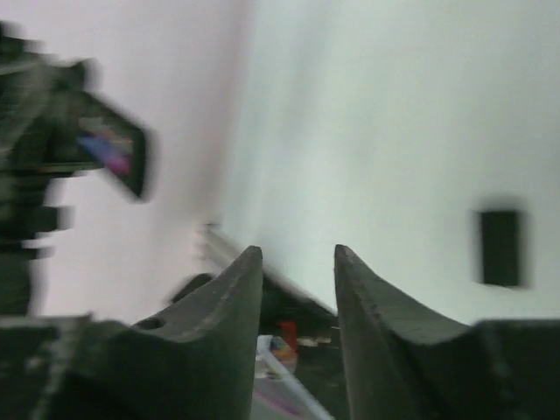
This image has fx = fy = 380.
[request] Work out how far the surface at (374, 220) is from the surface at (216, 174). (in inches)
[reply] 17.7 in.
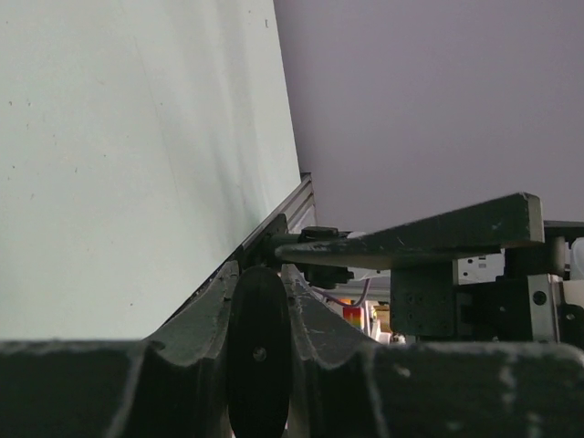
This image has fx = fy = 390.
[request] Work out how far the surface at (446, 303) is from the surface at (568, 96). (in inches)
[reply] 27.5 in.
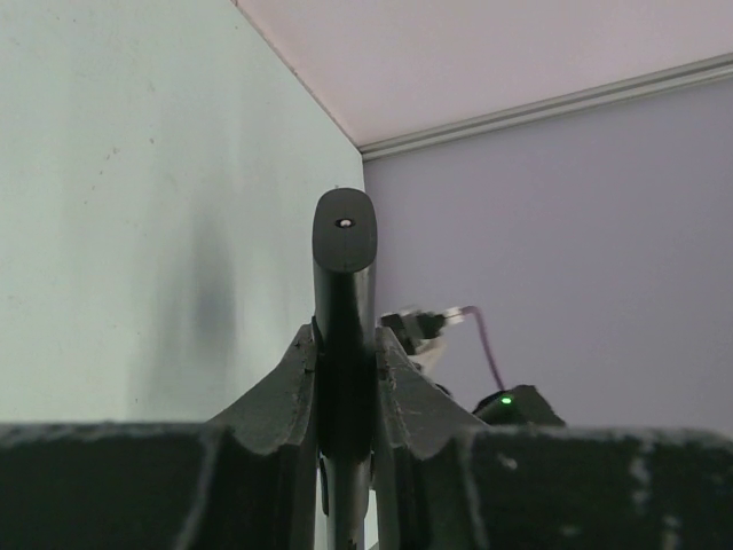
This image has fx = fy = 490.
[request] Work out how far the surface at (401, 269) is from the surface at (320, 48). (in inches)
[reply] 17.4 in.
